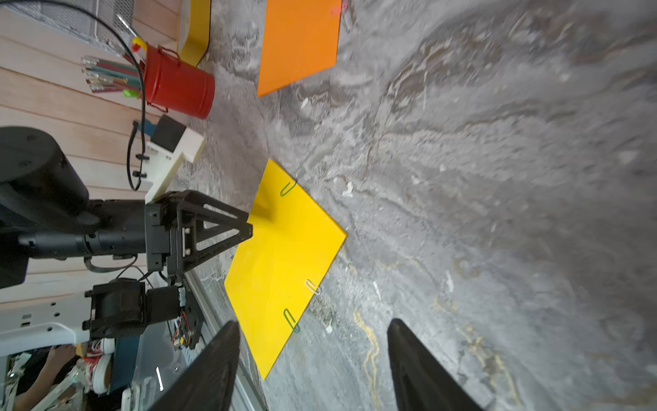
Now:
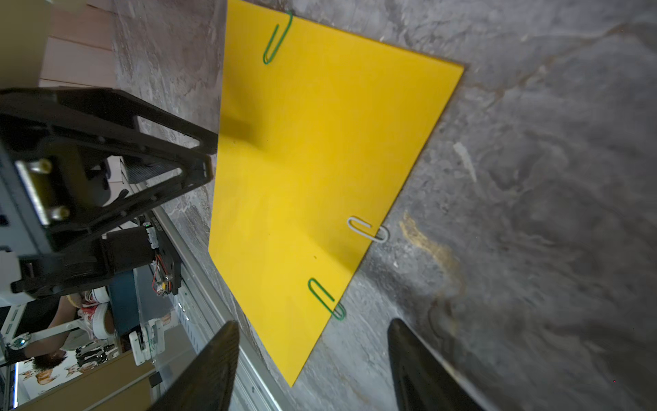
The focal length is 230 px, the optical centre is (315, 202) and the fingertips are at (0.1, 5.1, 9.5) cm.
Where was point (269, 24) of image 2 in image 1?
[286, 180]
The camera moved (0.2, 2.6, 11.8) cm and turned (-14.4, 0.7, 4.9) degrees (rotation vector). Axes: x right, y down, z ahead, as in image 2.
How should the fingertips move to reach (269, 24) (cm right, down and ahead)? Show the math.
Match in image 1: (286, 180)
Lens distortion: small, but non-square pixels can throw off triangulation
Estimated depth ≈ 13.2 cm
Right of the camera ≈ -2.7 cm
Down from the camera ≈ -9.6 cm
Offset = (right, down, depth) − fingertips = (-2.7, -9.6, 13.2) − (0.1, 5.1, 9.5) = (-2.8, -14.7, 3.7) cm
Between the fingers? no
